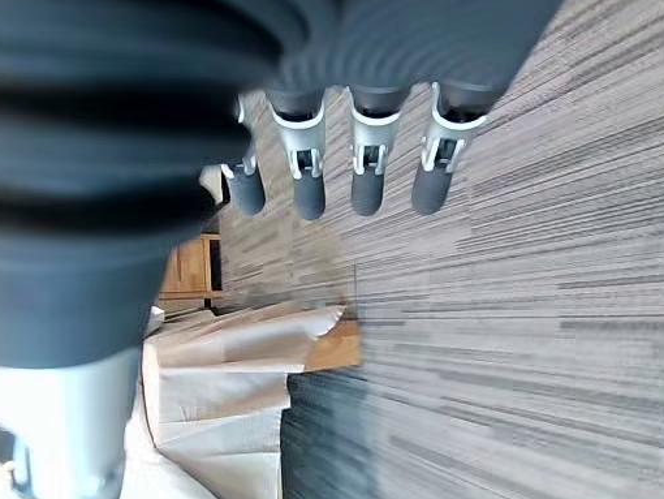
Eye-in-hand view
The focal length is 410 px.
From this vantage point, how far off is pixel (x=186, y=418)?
891 millimetres

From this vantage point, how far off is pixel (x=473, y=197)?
900 millimetres

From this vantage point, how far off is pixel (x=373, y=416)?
1154 millimetres

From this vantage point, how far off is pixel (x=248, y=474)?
965 millimetres

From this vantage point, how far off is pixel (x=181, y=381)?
897 millimetres

